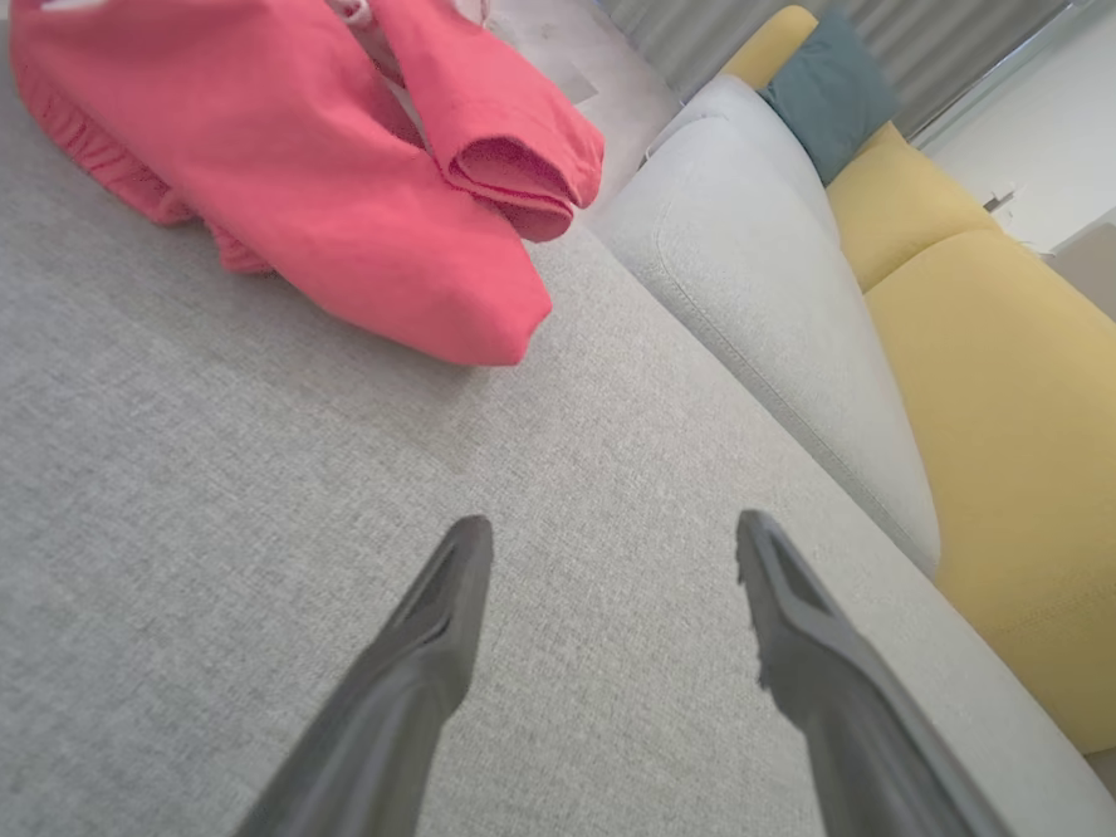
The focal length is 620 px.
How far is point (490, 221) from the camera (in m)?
0.198
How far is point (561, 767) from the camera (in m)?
0.174
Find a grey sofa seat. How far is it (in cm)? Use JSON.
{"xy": [143, 473], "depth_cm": 14.0}
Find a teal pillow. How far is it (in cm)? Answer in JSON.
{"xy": [831, 96], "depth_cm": 232.5}
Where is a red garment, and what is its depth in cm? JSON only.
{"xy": [216, 104], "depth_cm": 14.6}
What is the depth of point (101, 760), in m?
0.113
